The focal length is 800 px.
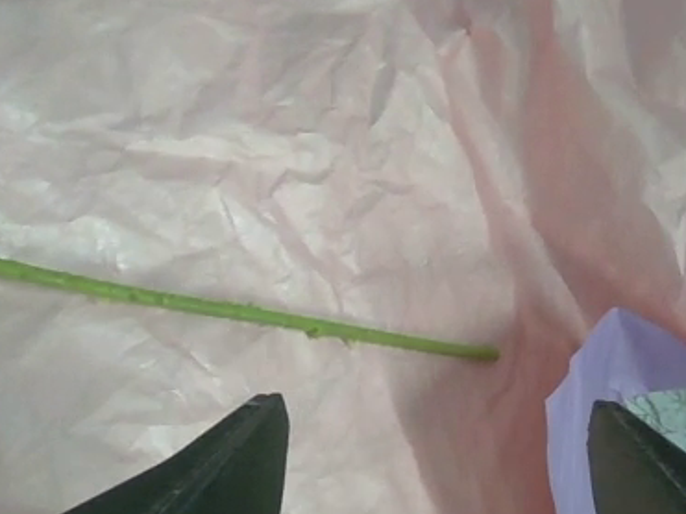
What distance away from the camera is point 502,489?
0.341m

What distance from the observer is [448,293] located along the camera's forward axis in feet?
1.128

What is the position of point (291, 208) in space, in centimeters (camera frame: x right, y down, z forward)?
(-1.7, -1.7, 29.4)

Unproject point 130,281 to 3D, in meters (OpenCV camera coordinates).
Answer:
(-0.063, 0.008, 0.249)

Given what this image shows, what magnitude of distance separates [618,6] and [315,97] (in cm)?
13.9

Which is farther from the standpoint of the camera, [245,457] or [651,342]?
[651,342]

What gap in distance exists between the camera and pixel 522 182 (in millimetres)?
375

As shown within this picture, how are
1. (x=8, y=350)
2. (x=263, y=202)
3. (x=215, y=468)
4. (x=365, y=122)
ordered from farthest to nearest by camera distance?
(x=365, y=122), (x=263, y=202), (x=8, y=350), (x=215, y=468)

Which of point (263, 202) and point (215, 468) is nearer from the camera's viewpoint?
point (215, 468)

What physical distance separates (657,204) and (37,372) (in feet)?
0.844

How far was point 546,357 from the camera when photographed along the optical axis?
379 mm

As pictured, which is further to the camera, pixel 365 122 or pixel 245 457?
pixel 365 122

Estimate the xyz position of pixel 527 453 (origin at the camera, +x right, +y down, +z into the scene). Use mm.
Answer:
(86, 92, 358)

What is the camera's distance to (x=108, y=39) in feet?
0.861

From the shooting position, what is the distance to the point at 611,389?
1.263 feet

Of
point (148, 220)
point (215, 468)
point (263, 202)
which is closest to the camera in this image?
point (215, 468)

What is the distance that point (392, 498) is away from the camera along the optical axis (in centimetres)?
29.9

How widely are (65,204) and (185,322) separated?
49 mm

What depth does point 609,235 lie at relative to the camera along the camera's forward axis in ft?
1.187

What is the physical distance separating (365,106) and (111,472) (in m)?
0.169

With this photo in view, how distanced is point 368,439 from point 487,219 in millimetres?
122

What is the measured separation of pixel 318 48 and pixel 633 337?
19.7 centimetres

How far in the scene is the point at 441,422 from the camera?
32.6 centimetres
